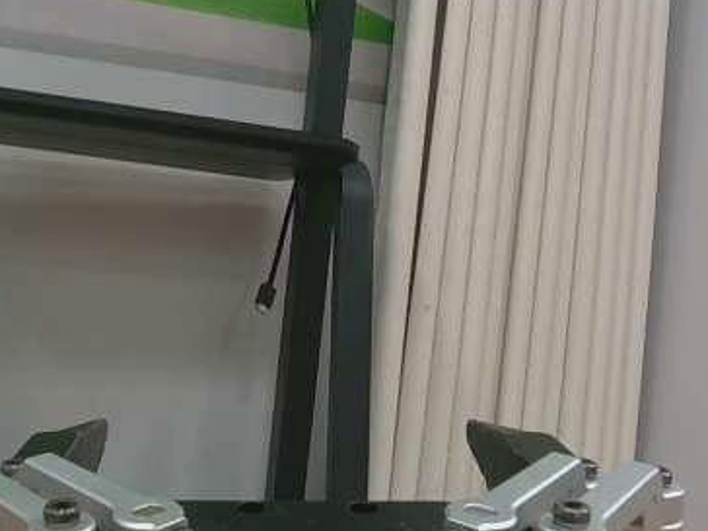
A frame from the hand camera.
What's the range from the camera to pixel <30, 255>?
The depth of pixel <30, 255> is 93.0 cm.

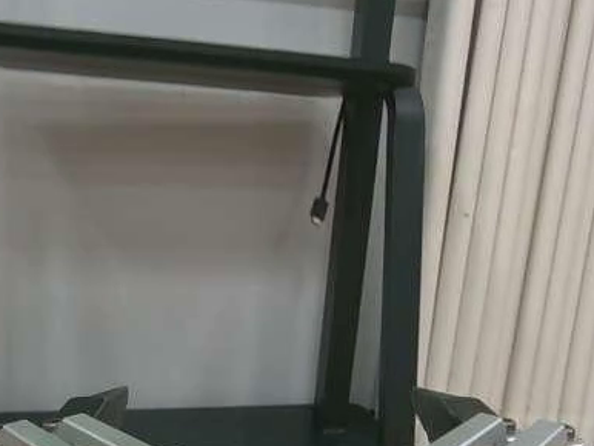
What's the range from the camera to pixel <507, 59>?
The depth of pixel <507, 59> is 82.6 cm.

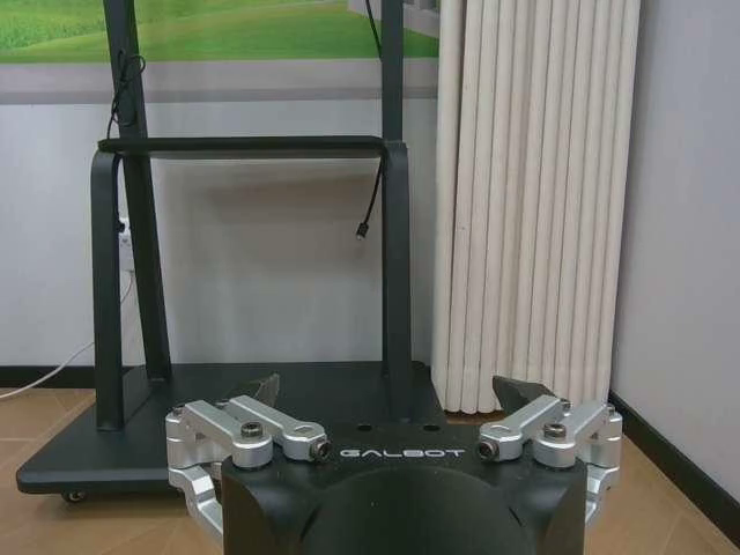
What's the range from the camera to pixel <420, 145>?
The depth of pixel <420, 145> is 102.1 cm.

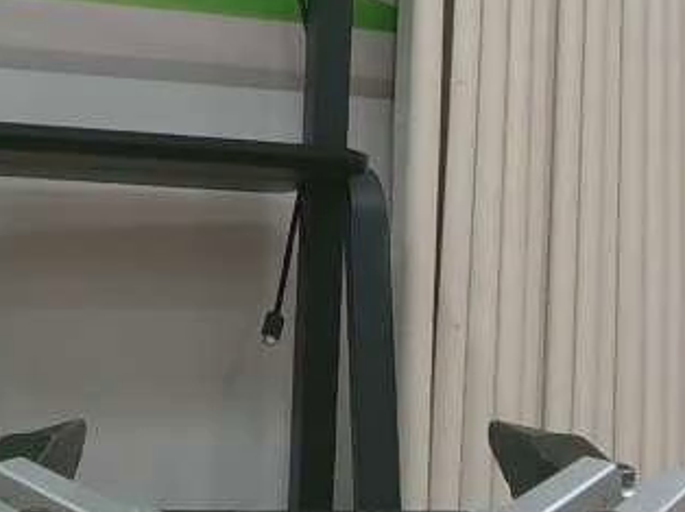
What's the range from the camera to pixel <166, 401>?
The depth of pixel <166, 401> is 100.7 cm.

